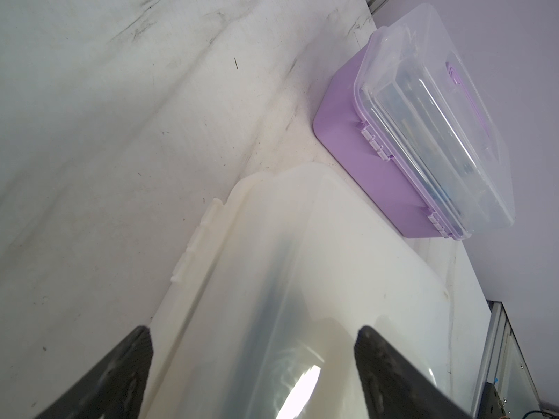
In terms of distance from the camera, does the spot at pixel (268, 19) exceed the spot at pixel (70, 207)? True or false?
true
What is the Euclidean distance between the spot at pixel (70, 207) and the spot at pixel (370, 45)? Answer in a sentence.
The actual distance between the spot at pixel (70, 207) and the spot at pixel (370, 45) is close to 0.338 meters.
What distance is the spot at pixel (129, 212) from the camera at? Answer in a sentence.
The camera sees the spot at pixel (129, 212) at a depth of 0.163 meters.
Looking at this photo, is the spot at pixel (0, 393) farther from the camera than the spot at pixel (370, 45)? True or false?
false
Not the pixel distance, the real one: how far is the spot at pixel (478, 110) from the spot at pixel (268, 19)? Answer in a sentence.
The real-world distance between the spot at pixel (478, 110) and the spot at pixel (268, 19) is approximately 0.296 meters.
